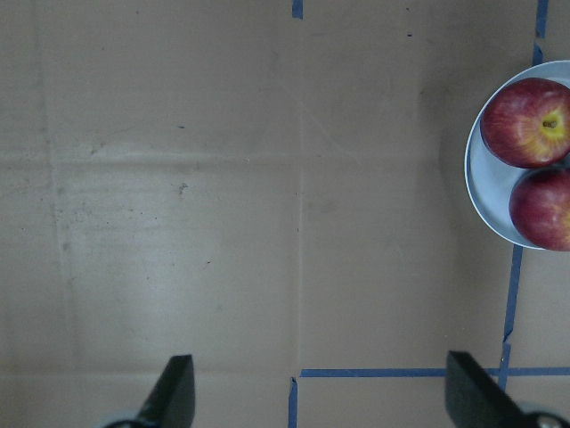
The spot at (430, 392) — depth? Approx. 0.467 metres.
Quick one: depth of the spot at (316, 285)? Approx. 0.440 metres.
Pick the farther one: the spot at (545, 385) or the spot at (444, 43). The spot at (545, 385).
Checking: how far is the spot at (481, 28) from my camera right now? Approx. 0.393 metres.
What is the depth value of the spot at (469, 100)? Approx. 0.406 metres.
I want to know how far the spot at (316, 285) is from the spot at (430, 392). Approx. 0.183 metres.
